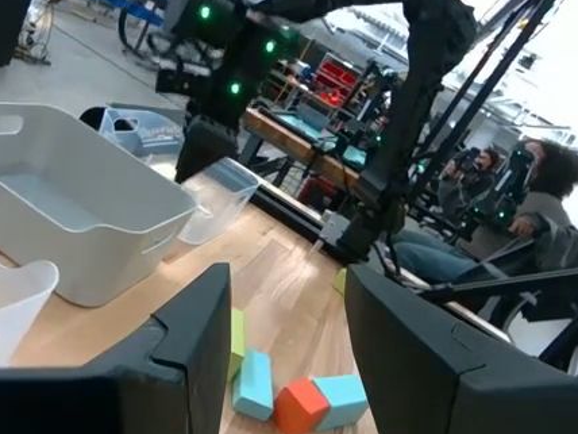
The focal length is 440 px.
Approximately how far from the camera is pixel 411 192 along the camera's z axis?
0.74 m

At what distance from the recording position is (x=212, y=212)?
0.53m

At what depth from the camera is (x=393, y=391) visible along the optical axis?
0.262 feet

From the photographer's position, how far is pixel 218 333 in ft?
0.28

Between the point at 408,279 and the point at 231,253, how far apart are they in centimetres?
36.7

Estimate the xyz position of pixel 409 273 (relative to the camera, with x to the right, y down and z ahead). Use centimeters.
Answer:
(22.3, 10.5, 83.2)

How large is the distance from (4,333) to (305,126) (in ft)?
6.53

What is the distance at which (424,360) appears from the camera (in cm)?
6.8

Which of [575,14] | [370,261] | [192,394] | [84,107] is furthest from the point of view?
[575,14]

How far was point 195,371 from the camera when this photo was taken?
6.8 cm

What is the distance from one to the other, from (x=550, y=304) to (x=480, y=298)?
0.15 metres

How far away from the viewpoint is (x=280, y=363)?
41.8 centimetres

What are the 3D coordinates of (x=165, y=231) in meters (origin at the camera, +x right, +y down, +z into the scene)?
(-0.106, 0.013, 0.368)

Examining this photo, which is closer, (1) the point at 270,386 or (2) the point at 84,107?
(1) the point at 270,386

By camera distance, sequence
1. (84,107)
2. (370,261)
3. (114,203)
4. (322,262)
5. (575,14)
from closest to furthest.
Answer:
(114,203), (322,262), (370,261), (84,107), (575,14)

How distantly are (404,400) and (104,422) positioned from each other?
0.177 feet

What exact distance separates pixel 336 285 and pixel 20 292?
47.5cm

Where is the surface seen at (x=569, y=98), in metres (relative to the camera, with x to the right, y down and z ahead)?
(2.634, -1.122, 4.257)

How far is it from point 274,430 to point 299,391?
3.4cm

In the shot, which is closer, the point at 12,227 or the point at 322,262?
the point at 12,227

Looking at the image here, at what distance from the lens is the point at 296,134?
1959mm

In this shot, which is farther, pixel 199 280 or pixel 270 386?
pixel 270 386

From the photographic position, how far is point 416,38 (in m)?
0.58
